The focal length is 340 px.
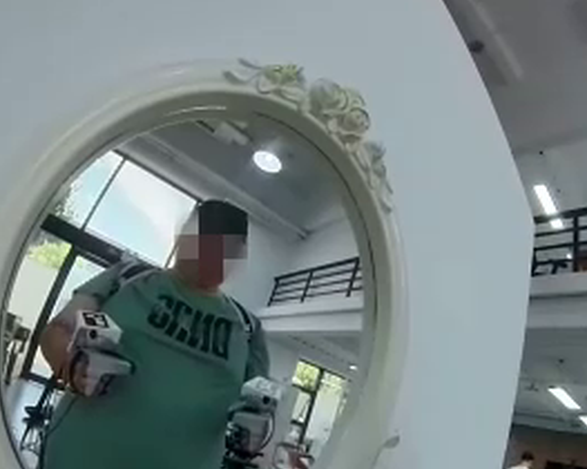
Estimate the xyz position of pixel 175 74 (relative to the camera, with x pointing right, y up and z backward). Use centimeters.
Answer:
(-13.5, 18.2, -38.8)

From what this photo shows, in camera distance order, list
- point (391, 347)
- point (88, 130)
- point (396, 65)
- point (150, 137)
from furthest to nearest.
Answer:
point (396, 65), point (391, 347), point (150, 137), point (88, 130)

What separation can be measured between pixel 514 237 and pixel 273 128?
861 mm

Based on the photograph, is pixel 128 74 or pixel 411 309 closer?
pixel 128 74

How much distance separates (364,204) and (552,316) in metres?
2.93

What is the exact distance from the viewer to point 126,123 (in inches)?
14.07

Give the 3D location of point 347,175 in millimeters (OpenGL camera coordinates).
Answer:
(78, 91, -518)

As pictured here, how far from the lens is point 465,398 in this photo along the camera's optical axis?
0.60 metres

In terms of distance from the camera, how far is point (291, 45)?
49.6cm

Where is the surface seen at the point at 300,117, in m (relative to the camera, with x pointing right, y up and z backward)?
(0.006, 0.161, -0.478)

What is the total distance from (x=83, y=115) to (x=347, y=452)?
0.51 m

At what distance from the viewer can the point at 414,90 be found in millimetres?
682

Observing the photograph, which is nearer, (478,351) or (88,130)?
(88,130)

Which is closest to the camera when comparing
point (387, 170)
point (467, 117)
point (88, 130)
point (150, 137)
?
point (88, 130)

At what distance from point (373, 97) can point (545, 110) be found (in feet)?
16.03

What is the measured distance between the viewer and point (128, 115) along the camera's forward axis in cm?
35.2

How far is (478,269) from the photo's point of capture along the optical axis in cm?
72.4

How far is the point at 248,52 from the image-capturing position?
0.45 m

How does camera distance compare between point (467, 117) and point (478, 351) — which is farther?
point (467, 117)

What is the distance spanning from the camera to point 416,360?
0.51 m

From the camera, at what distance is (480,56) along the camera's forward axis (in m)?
4.08

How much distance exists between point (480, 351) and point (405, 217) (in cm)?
40.3

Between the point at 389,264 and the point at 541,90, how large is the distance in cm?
496.5
